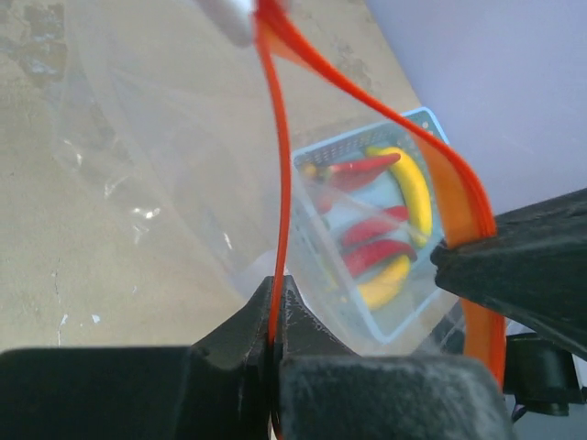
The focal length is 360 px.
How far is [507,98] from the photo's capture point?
606 millimetres

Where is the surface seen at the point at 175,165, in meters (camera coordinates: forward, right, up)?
(0.370, -0.127, 0.060)

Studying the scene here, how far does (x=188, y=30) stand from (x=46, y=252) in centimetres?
30.4

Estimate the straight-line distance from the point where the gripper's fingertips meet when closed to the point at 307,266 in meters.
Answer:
0.245

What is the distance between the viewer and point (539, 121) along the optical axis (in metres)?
0.585

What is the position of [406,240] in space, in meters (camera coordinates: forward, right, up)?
(0.495, 0.151, -0.024)

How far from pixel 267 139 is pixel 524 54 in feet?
1.485

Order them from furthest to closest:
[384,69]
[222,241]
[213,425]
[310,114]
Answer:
[384,69] → [310,114] → [222,241] → [213,425]

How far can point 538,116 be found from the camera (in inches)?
22.98

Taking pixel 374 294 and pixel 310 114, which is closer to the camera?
pixel 374 294

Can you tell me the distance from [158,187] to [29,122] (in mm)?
118

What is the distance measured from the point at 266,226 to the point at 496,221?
0.324 metres

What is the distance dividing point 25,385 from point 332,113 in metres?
0.531

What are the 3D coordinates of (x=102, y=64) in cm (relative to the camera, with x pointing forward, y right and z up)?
(35.9, -19.9, 16.1)

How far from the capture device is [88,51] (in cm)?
35.5

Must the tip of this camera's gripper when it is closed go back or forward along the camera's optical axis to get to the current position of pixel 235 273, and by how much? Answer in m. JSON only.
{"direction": "forward", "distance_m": 0.222}

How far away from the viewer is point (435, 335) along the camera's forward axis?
0.507 metres

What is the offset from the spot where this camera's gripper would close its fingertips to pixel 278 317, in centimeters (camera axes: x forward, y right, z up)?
(-5.1, 0.3, -0.1)

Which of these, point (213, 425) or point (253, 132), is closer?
point (213, 425)

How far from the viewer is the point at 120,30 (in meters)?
0.382

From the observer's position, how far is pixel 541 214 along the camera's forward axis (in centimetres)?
9.2

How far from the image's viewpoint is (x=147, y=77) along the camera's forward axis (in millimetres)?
382

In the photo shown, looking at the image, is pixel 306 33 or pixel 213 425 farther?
pixel 306 33

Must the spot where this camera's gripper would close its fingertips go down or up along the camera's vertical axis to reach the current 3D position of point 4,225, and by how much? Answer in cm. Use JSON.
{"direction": "up", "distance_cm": 2.3}

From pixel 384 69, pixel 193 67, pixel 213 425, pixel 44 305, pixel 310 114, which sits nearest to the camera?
pixel 213 425

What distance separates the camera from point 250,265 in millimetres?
383

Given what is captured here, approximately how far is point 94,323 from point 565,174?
699mm
